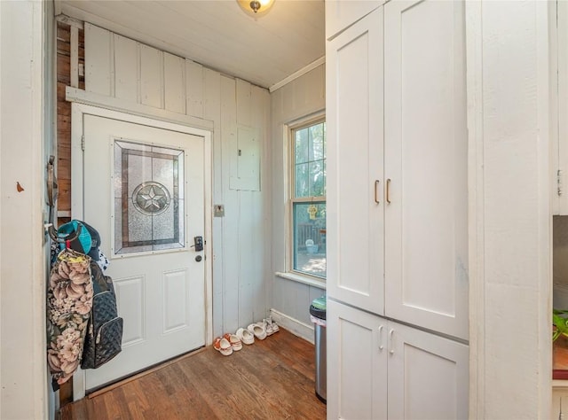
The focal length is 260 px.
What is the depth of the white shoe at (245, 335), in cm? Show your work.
Opposite edges: (239, 328), (252, 344)
Real size across the line of sight ≈ 20.9 cm
Size in the image = √((252 − 239)² + (344 − 328)²) = 21 px
Distance from the camera = focal length × real size ÷ size in the image = 260 × 20.9 ÷ 21 = 258.8 cm
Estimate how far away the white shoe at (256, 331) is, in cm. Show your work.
Opposite edges: (247, 329), (265, 329)
Real size across the line of sight ≈ 20.0 cm
Size in the image = 265 − 247 = 18 px
Distance from the camera = focal length × real size ÷ size in the image = 260 × 20.0 ÷ 18 = 288.9 cm
